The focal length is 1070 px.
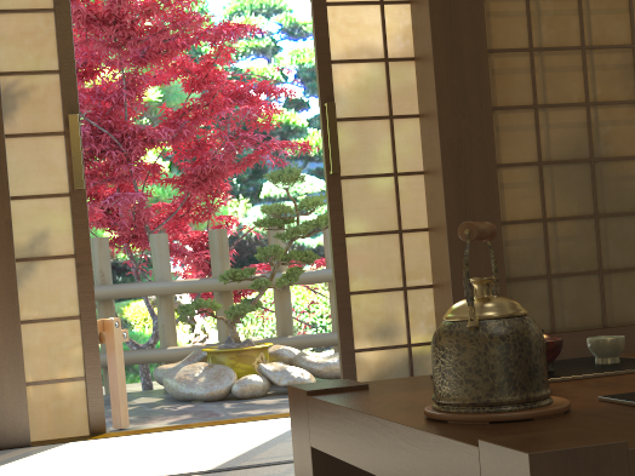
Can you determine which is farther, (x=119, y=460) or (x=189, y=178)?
(x=189, y=178)

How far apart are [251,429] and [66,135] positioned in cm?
140

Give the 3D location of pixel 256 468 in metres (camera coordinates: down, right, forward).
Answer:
(0.70, -0.18, 3.22)

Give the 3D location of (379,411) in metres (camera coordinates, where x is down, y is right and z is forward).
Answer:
(0.29, 0.10, 1.79)

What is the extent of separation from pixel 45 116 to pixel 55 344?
923 millimetres

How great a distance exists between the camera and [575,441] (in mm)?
1317

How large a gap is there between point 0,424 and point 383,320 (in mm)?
1690

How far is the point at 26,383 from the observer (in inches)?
166

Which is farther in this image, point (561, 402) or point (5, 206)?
point (5, 206)

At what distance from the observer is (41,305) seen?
4255mm

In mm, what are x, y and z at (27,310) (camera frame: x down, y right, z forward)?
(291, -1165, 4235)

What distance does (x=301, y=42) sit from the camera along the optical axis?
11095 mm

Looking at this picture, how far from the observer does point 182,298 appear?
35.1 ft

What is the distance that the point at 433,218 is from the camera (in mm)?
4711

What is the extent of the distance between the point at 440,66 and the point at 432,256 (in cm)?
81

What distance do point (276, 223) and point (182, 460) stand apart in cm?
332

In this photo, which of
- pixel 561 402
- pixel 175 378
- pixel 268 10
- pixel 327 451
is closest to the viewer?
pixel 561 402

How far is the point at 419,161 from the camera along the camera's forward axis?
15.7 ft

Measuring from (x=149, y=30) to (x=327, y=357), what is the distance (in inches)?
96.6

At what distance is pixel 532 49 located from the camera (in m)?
4.85

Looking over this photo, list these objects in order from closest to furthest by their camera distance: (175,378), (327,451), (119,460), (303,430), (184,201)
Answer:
(327,451) < (303,430) < (119,460) < (175,378) < (184,201)

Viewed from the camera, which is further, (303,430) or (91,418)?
(91,418)

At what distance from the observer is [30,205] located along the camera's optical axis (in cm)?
426
